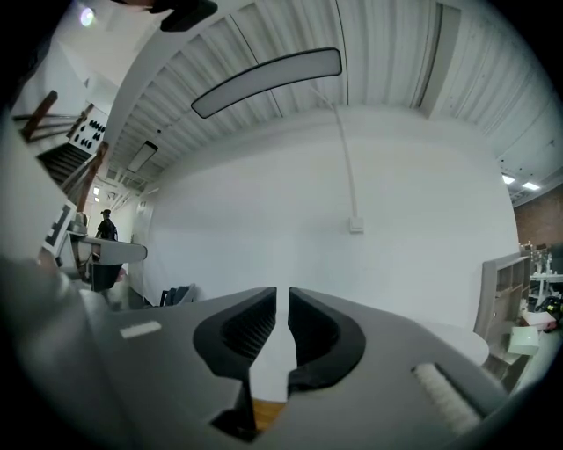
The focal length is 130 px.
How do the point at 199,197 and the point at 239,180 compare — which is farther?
the point at 199,197

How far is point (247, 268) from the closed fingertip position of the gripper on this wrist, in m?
0.903

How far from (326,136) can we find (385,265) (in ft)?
3.481

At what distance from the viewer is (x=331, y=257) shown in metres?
0.765

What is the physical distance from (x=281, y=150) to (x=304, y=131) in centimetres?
28.7

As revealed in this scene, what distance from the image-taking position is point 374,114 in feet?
2.878

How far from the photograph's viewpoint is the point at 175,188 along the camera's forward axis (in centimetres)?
158.9

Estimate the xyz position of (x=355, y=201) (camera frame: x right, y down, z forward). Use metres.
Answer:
(0.462, -0.139, 0.790)

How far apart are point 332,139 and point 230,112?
1141 mm

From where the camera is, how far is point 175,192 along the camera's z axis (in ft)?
5.105

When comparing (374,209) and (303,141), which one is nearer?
(374,209)

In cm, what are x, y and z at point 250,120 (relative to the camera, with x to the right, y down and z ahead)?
(-39.0, -117.7, 127.5)

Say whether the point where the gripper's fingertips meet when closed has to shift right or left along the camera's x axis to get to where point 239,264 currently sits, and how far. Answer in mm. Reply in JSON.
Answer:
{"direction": "left", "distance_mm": 331}

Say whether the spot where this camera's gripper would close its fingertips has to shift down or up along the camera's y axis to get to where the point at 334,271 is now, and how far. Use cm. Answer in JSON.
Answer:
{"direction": "down", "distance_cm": 23.4}

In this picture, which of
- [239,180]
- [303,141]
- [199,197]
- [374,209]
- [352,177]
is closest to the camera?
[374,209]

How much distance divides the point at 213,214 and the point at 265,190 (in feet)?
1.860

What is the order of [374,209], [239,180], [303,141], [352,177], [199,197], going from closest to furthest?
[374,209] < [352,177] < [303,141] < [239,180] < [199,197]

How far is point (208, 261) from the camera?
106.0 cm

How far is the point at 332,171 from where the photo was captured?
88.9cm

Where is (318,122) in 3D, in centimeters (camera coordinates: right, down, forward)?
(31.3, -93.7, 103.9)

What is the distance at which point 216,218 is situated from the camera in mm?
1139

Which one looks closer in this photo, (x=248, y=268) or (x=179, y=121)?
(x=248, y=268)

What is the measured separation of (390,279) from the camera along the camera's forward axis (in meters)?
0.619

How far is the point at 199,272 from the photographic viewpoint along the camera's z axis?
1.071 metres

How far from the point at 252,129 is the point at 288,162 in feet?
2.438

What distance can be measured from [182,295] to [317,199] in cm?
138.6

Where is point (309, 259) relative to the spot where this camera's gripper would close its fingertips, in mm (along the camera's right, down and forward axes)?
(163, 176, 697)
